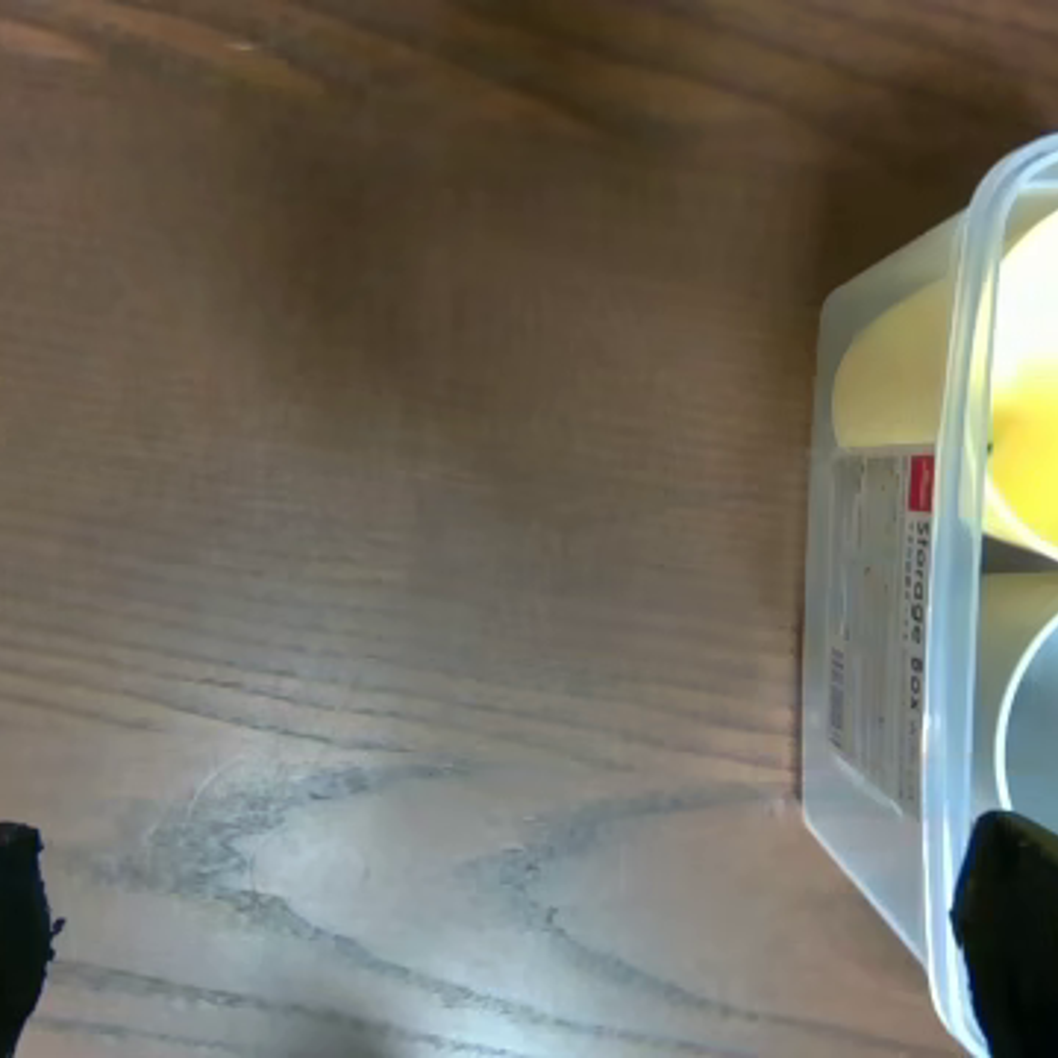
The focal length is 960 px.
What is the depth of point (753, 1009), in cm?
28.9
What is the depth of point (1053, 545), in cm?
19.4
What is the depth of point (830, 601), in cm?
26.3
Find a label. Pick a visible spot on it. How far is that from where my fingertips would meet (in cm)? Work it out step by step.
Where the fingertips would meet: pixel (474, 870), depth ≈ 9.5 cm
Label: pixel (877, 542), depth ≈ 22.5 cm
Forward = object depth - fingertip depth = 22.5 - 9.5 = 13.0 cm
Right of the fingertips ≈ 9.4 cm
Down from the fingertips ≈ -3.1 cm
Total distance = √(forward² + right² + down²) = √(13.0² + 9.4² + (-3.1)²) = 16.3 cm
